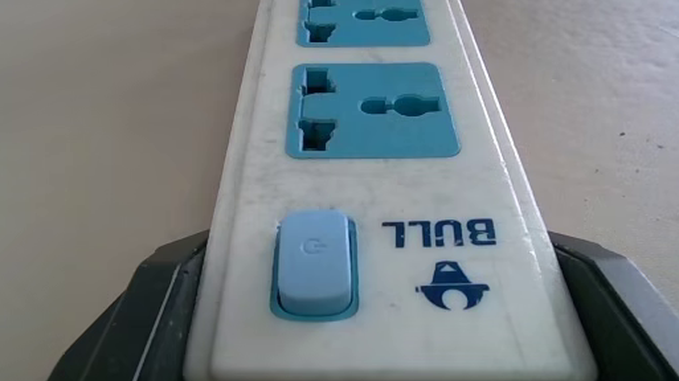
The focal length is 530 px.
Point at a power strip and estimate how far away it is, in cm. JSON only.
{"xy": [385, 315], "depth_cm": 7.4}
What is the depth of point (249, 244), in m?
0.083
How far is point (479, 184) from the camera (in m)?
0.090
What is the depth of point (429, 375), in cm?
6.8
